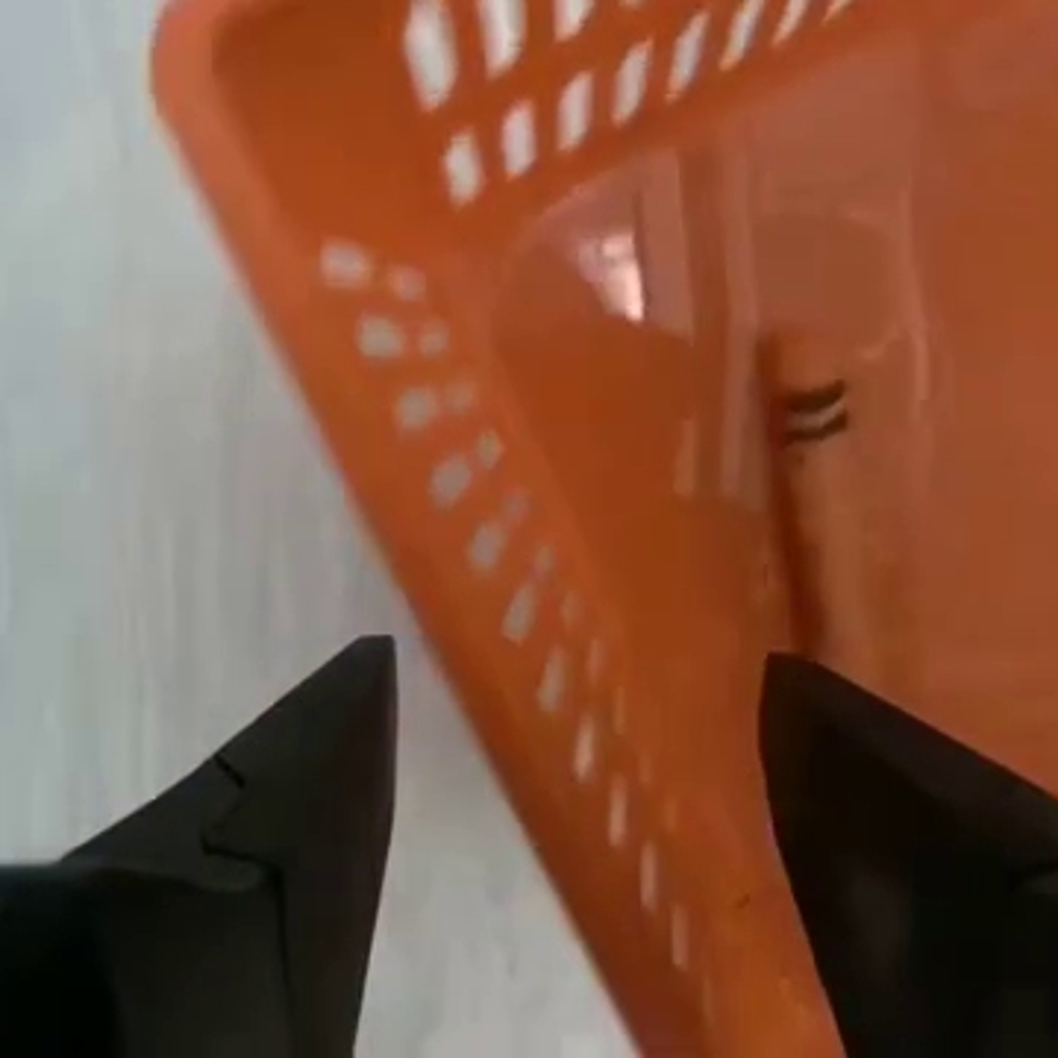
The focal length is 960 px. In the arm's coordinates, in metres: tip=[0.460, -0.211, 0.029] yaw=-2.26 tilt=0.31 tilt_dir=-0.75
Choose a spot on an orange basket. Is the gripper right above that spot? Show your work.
Orange basket: pixel (606, 218)
Spot straight below the gripper: (570, 673)
Offset right in the image: about 0.004 m
Offset up in the image: about 0.059 m
Image right, in the arm's axes = (cos(yaw), sin(yaw)) = (cos(-2.26), sin(-2.26)) = (-0.636, -0.772)
Image up, in the arm's axes = (-sin(yaw), cos(yaw)) = (0.772, -0.636)
Move = offset right * image right + offset up * image up = 0.004 * (-0.636, -0.772) + 0.059 * (0.772, -0.636) = (0.043, -0.041) m
Goal = tip + move = (0.460, -0.211) + (0.043, -0.041) = (0.503, -0.252) m
Length of the move = sqrt(0.043^2 + (-0.041)^2) = 0.059 m
Lined up (within 0.02 m)? 0.059 >= 0.02, so no
